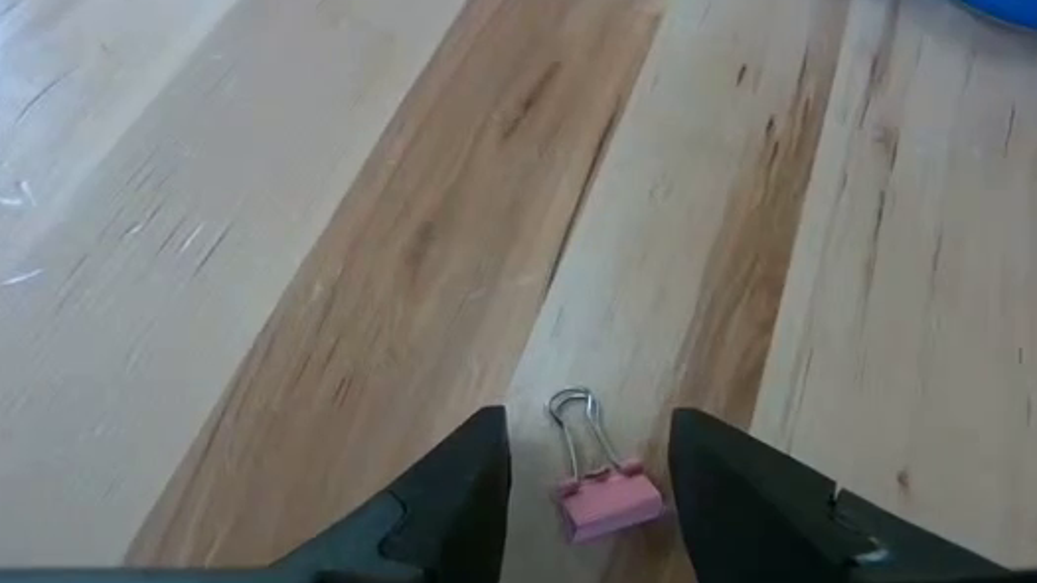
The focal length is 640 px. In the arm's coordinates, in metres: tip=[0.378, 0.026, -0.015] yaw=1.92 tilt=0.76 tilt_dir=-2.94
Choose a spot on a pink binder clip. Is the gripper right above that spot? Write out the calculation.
Pink binder clip: pixel (609, 500)
Going straight down, the gripper lands at: (595, 446)
Offset right in the image: about 0.002 m
Offset up in the image: about -0.009 m
Image right, in the arm's axes = (cos(yaw), sin(yaw)) = (cos(1.92), sin(1.92)) = (-0.342, 0.940)
Image up, in the arm's axes = (-sin(yaw), cos(yaw)) = (-0.940, -0.342)
Move = offset right * image right + offset up * image up = 0.002 * (-0.342, 0.940) + (-0.009) * (-0.940, -0.342) = (0.008, 0.005) m
New position = tip + move = (0.378, 0.026) + (0.008, 0.005) = (0.386, 0.031) m
Length of the move = sqrt(0.008^2 + 0.005^2) = 0.009 m
Lined up (within 0.02 m)? 0.009 < 0.02, so yes
